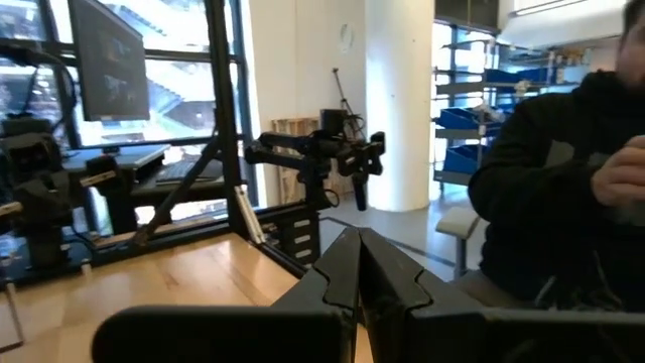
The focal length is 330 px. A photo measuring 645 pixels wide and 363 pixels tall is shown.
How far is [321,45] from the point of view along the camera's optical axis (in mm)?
3552

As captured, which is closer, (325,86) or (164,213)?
(164,213)

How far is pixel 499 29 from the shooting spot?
4582 mm

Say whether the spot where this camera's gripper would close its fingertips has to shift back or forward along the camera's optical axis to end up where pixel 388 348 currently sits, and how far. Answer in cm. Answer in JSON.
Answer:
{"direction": "back", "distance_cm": 3.9}

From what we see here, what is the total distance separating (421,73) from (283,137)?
271.8 cm

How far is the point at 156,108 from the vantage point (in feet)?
10.443

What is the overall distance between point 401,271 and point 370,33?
3691 mm

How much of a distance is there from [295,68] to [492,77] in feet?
8.293

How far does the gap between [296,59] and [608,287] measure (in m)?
3.357

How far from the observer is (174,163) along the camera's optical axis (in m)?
1.321

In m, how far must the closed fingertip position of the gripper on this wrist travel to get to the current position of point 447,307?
0.053

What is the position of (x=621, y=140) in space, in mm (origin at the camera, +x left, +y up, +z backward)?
(-639, 95, -697)

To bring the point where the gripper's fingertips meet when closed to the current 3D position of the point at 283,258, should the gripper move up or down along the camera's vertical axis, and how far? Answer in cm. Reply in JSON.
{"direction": "down", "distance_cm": 12.6}

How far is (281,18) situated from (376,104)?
1302 mm

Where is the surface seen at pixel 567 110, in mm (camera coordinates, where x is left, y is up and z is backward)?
(-581, 178, -773)

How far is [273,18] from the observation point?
3.259m

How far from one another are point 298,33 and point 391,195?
1985 mm

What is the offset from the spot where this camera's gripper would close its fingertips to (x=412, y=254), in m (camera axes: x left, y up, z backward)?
(-0.674, -0.530, -2.449)

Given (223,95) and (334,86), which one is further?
(334,86)

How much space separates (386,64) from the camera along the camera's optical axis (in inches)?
129.95

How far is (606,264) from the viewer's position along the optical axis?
652 millimetres

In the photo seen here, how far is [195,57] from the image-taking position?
330.6cm

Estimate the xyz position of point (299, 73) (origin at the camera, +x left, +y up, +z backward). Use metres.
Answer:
(0.281, 1.220, -3.564)

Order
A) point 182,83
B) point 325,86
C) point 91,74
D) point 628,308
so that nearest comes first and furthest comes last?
point 628,308, point 91,74, point 182,83, point 325,86

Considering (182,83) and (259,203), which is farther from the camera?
(259,203)

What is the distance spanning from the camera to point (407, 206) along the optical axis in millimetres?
3606

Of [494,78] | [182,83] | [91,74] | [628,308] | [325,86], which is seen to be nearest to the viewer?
[628,308]
